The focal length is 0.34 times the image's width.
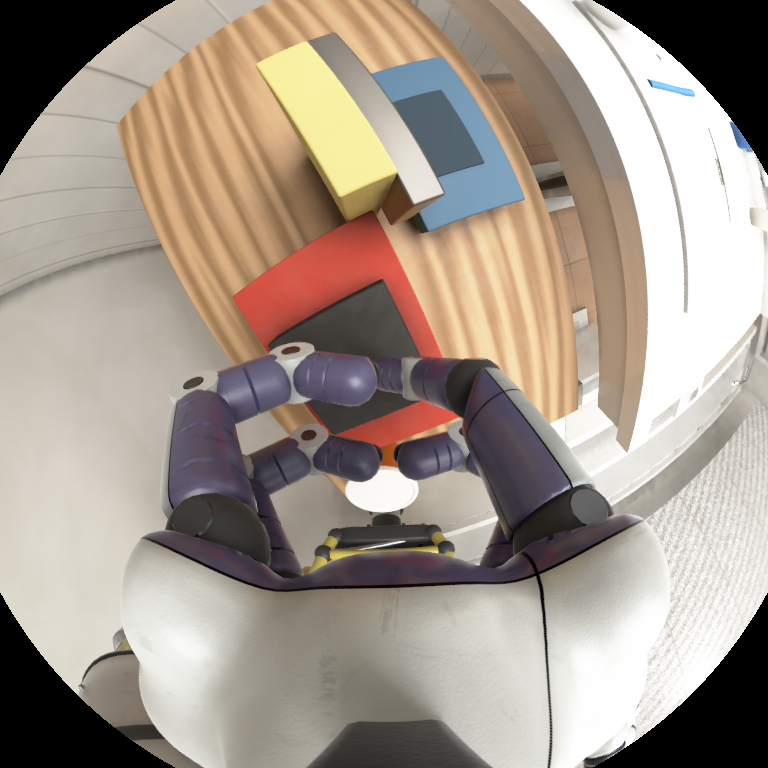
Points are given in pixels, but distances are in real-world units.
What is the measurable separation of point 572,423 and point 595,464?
29.5 centimetres

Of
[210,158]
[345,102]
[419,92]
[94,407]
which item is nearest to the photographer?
[345,102]

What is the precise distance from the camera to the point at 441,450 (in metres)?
0.153

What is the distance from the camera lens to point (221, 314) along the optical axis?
0.315 meters

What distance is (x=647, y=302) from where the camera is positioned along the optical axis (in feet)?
0.576

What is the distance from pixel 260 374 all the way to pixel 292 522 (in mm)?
1223

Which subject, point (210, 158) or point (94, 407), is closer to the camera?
point (210, 158)

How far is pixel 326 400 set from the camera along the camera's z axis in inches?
5.04

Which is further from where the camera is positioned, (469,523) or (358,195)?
(469,523)

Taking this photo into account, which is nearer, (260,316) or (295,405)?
(260,316)

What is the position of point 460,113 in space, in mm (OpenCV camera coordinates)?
(78, -275, 157)

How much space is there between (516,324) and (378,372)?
28.1 cm

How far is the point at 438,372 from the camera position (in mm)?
130

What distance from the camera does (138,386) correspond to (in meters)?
0.610

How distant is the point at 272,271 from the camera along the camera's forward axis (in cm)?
21.4

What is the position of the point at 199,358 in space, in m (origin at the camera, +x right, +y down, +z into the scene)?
(-0.793, -0.110, 0.937)

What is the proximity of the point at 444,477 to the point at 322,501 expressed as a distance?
700 millimetres

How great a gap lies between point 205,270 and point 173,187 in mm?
149

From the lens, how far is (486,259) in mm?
285

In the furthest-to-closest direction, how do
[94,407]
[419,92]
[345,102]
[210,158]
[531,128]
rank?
1. [531,128]
2. [94,407]
3. [210,158]
4. [419,92]
5. [345,102]

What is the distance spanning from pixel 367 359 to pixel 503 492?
8.8cm

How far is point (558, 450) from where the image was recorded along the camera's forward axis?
2.44 inches

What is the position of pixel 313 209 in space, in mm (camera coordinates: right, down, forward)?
(-83, -205, 254)
